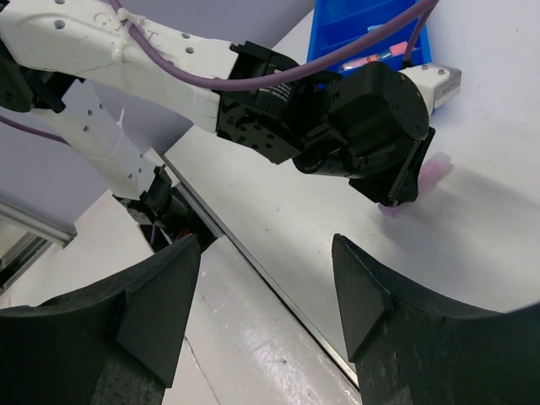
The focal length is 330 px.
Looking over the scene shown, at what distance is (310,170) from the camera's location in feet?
1.043

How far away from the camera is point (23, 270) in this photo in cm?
82.3

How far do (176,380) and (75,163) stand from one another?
54.4 centimetres

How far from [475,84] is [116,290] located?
0.579 m

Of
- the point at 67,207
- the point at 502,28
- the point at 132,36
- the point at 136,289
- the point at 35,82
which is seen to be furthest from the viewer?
the point at 67,207

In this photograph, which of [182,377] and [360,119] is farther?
[182,377]

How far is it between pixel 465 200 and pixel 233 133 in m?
0.313

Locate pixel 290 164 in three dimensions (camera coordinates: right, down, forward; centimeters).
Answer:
(2.4, -6.4, 59.3)

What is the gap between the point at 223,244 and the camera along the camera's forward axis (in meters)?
0.563

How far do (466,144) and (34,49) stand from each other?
0.500m

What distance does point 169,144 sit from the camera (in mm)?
858

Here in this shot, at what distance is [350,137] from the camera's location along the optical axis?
0.271m

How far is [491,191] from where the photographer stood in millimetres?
409

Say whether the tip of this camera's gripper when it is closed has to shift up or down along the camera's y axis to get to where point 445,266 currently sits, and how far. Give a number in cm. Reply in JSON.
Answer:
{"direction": "down", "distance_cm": 5.9}

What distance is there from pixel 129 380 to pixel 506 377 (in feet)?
0.261

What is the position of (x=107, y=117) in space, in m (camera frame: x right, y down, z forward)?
(-0.213, -0.104, 0.413)

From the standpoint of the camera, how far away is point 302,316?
1.428 ft

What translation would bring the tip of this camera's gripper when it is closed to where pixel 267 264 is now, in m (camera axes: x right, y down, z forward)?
(-0.010, 0.079, 0.356)

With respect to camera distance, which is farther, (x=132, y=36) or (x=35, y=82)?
(x=35, y=82)

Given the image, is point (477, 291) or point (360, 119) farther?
point (477, 291)

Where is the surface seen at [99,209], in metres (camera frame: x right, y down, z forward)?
(-0.436, 0.023, 0.804)

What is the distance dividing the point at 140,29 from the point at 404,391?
288mm

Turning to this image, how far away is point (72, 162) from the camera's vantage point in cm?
74.6

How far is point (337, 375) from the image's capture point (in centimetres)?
37.7

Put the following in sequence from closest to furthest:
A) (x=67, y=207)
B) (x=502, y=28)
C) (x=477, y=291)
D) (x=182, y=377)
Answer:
(x=477, y=291), (x=182, y=377), (x=502, y=28), (x=67, y=207)

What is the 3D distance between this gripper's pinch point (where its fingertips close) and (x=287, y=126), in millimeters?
138

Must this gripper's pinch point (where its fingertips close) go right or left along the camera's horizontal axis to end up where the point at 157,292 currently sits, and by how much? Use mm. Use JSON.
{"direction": "left", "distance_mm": 30}
